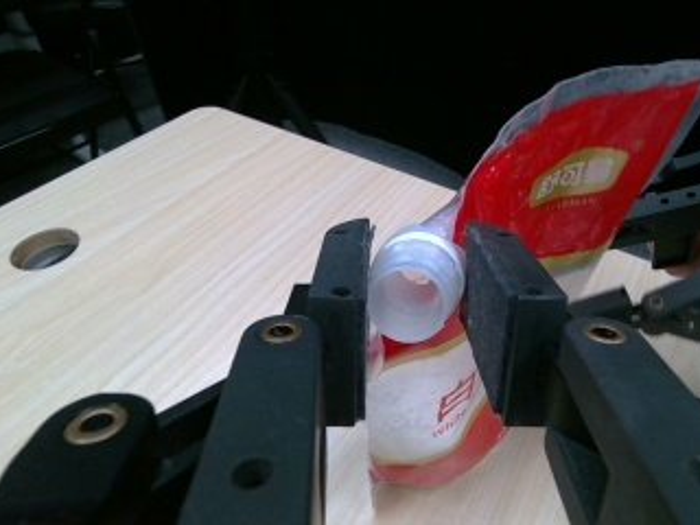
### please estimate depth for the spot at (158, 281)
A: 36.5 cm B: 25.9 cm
A: 36.5 cm

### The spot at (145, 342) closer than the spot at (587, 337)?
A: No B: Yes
A: No

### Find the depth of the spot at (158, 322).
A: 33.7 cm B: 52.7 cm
A: 33.7 cm

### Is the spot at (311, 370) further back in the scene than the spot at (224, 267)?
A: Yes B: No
B: No

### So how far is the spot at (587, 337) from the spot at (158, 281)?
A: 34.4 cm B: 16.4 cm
A: 34.4 cm

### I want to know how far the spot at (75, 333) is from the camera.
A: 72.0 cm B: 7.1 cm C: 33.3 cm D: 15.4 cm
C: 33.3 cm

